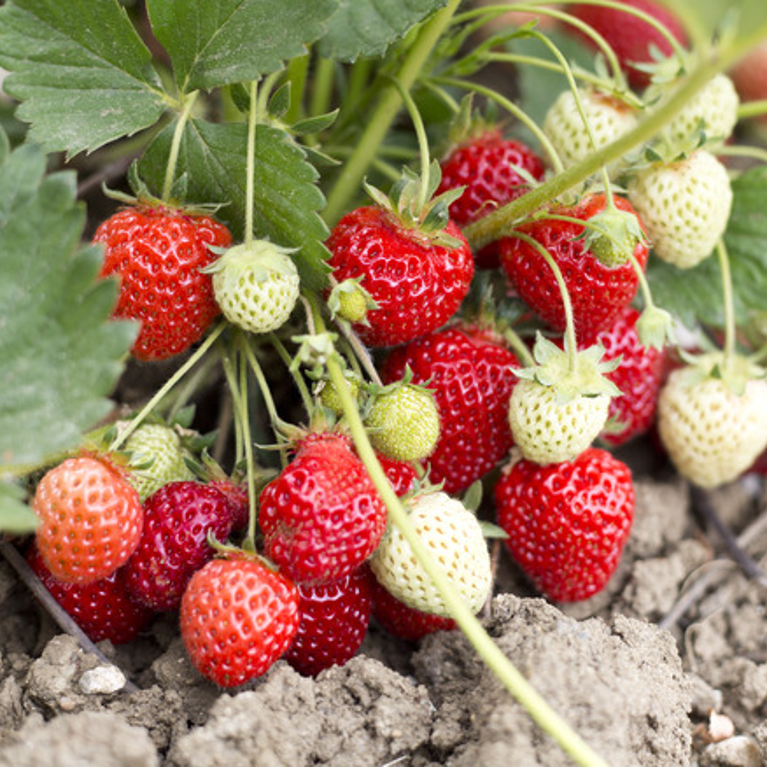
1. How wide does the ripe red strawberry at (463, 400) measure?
1.1 inches.
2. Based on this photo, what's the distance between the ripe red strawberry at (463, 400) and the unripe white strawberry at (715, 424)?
2.6 inches.
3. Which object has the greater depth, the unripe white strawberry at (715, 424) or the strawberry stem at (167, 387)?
The unripe white strawberry.
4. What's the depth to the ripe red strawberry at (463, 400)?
13.4 inches.
